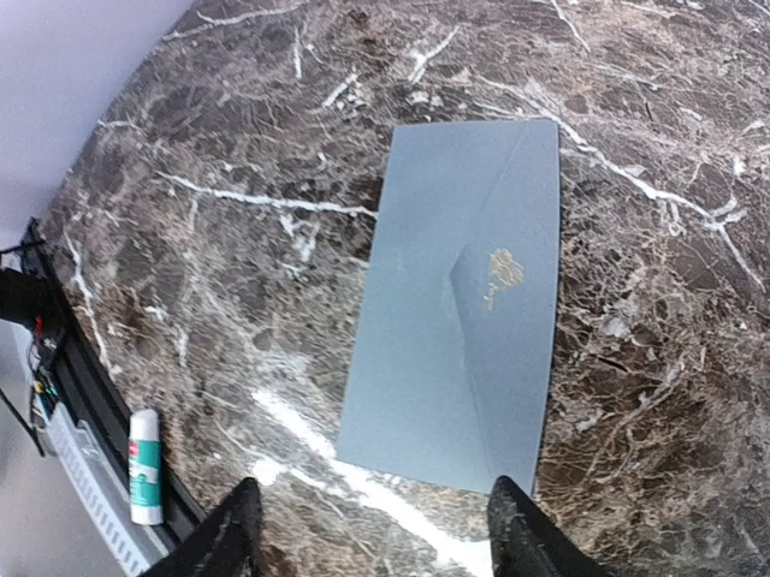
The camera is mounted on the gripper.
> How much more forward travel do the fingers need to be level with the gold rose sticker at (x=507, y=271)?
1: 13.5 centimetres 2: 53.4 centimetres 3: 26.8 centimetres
1: 13.5 centimetres
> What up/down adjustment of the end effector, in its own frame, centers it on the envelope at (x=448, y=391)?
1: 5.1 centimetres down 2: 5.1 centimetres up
1: 5.1 centimetres down
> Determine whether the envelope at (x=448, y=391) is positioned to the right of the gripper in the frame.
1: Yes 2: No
1: Yes
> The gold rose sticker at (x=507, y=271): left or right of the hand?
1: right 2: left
1: right
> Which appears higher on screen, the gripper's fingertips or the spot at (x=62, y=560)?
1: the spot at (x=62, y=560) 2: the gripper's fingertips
2: the gripper's fingertips
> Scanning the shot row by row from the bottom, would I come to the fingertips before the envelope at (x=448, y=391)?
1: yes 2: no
1: yes
